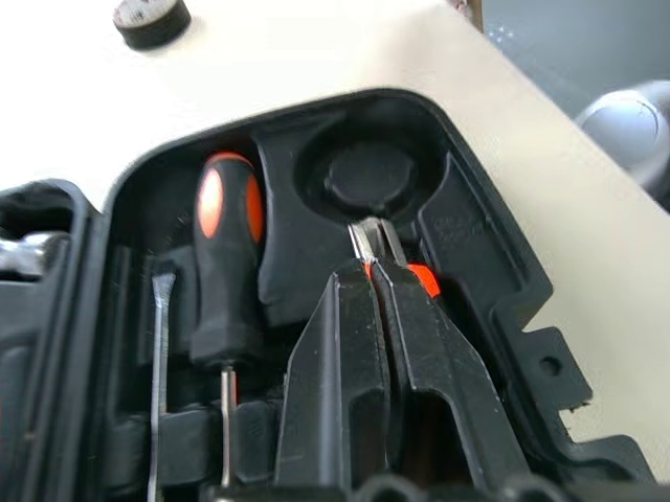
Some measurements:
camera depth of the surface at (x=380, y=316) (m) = 0.074
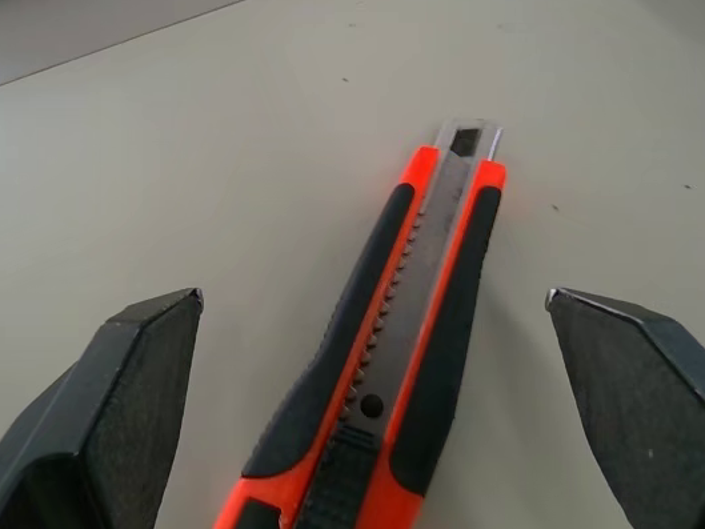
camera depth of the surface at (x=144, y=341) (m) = 0.073
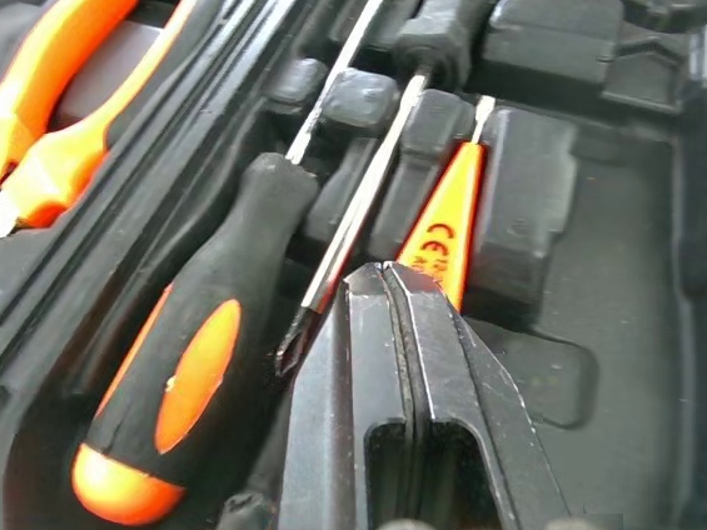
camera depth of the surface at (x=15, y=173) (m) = 0.119
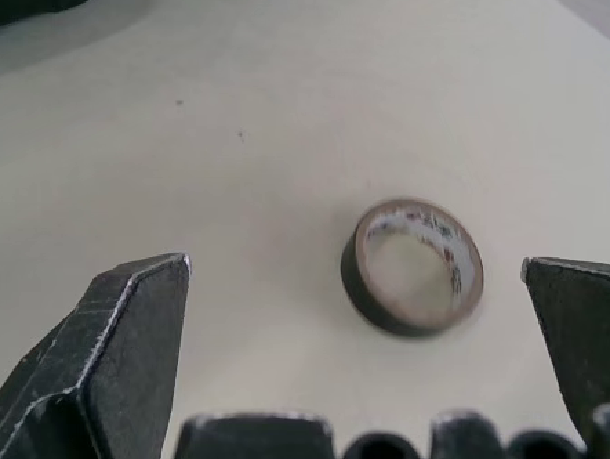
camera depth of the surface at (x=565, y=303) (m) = 0.088
